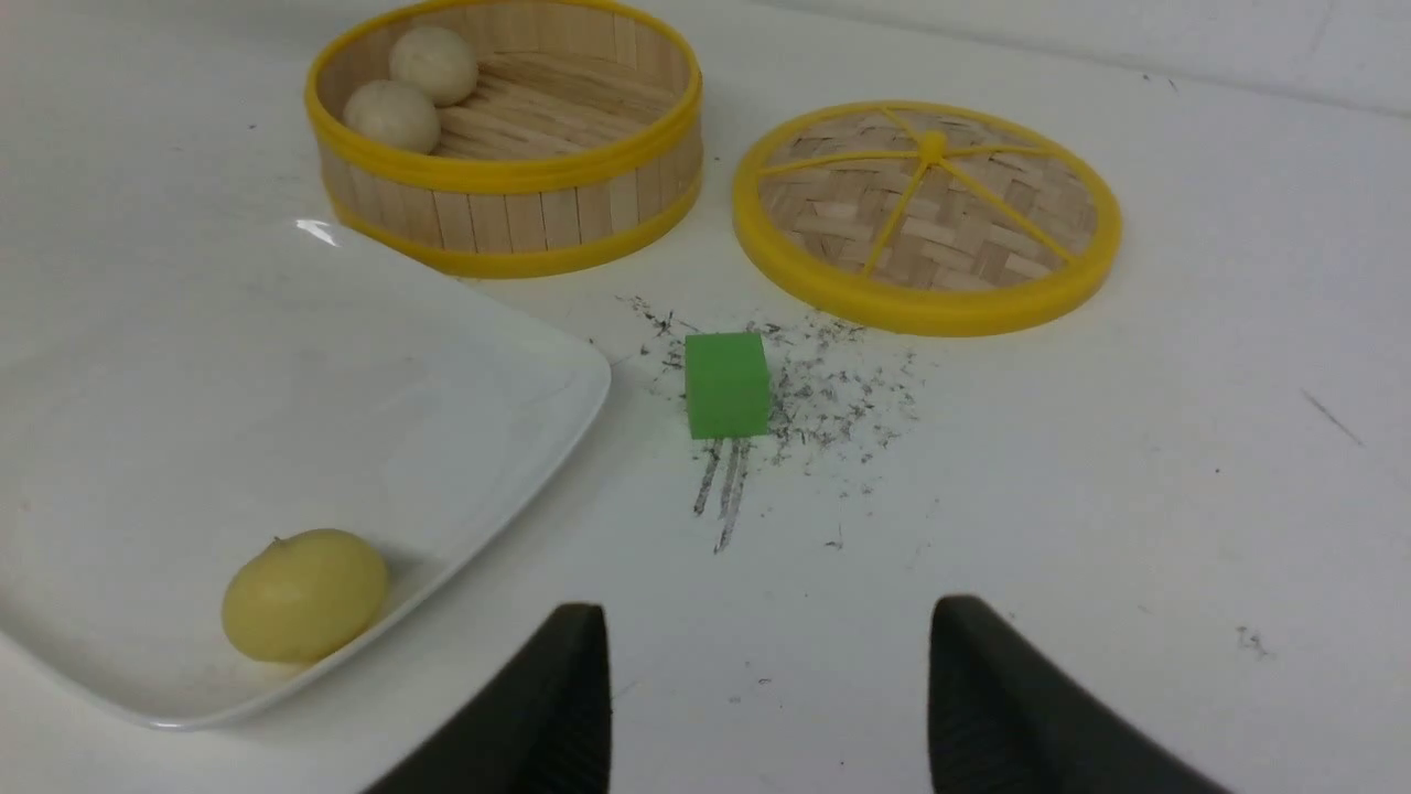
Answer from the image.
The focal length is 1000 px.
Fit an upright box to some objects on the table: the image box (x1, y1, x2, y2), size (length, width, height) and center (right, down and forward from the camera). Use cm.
- green block: [685, 333, 771, 439], [3.6, 3.2, 3.5], [0.8, -0.3, 45.1] cm

